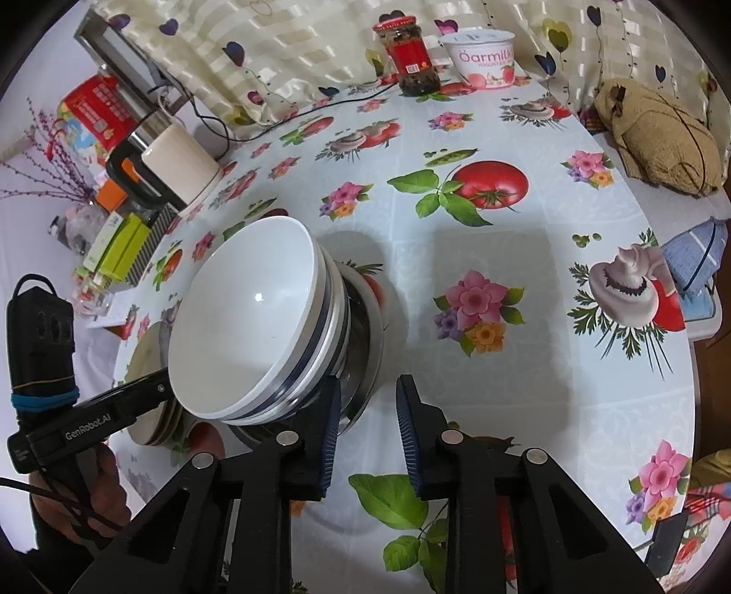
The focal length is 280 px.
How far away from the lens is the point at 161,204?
422 mm

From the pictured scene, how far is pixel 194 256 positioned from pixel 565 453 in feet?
1.594

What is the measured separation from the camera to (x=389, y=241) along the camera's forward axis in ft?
0.727

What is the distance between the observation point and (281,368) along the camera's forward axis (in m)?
0.097

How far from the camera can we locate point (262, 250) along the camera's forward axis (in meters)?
0.158

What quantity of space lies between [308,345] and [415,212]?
0.167 metres

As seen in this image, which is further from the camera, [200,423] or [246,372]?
[200,423]

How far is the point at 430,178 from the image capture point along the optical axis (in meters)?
0.236

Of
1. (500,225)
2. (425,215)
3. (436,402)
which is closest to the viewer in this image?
(436,402)

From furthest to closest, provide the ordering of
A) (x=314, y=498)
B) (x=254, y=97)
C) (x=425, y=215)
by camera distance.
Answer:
(x=254, y=97) → (x=425, y=215) → (x=314, y=498)

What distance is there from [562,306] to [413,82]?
0.383 m

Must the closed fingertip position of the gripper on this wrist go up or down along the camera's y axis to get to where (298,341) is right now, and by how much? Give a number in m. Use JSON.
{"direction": "up", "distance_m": 0.026}

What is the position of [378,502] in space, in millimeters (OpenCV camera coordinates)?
(8, 114, 139)

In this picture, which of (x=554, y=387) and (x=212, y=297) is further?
(x=212, y=297)

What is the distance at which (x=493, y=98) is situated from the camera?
0.269 meters

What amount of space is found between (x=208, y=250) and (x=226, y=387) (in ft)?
0.968

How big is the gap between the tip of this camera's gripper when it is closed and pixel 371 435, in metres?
0.051

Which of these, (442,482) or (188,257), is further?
(188,257)

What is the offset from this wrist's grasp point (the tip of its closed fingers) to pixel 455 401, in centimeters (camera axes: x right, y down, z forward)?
(5.1, 1.5, 2.0)

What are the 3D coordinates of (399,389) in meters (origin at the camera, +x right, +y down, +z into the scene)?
(0.015, 0.034, 0.116)

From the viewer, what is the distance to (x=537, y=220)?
0.174m

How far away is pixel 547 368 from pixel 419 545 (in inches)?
4.97

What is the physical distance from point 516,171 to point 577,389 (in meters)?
0.188

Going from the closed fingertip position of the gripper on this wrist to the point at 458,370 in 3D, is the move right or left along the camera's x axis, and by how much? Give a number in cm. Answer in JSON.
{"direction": "right", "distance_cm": 5.4}

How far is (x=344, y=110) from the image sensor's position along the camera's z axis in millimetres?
408

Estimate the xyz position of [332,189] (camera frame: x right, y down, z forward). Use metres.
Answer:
(-0.036, -0.135, 0.290)

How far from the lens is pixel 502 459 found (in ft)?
0.221
